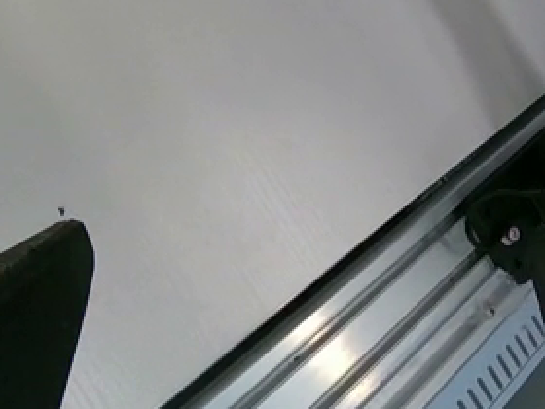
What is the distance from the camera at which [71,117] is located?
0.386m

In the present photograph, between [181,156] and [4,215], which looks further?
[181,156]

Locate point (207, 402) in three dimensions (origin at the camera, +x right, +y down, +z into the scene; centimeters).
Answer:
(-3.2, 9.9, 39.1)

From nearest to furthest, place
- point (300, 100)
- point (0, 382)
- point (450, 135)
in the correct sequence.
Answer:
1. point (0, 382)
2. point (300, 100)
3. point (450, 135)

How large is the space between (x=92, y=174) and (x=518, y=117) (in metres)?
0.326

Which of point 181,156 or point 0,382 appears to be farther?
point 181,156

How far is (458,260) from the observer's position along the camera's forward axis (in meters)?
0.491

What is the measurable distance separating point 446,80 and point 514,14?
0.344 feet

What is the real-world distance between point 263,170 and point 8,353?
324 mm

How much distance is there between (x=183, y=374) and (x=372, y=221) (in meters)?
0.149

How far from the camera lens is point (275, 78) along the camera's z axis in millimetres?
451

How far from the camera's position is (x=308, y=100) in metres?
0.460

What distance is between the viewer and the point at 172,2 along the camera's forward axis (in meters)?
0.428

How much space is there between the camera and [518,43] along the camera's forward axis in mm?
568

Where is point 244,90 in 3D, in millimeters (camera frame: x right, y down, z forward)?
(-16, -66, 438)

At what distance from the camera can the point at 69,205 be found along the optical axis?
378 millimetres

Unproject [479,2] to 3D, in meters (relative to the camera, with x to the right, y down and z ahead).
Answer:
(0.157, -0.153, 0.556)

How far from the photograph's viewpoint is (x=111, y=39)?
40.6 cm

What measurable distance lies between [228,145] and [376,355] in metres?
0.149

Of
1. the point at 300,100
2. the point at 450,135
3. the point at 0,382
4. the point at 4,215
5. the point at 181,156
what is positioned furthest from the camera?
the point at 450,135

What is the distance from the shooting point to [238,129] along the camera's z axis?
0.432 meters

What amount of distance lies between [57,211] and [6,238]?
0.026 meters

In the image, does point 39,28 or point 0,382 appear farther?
point 39,28
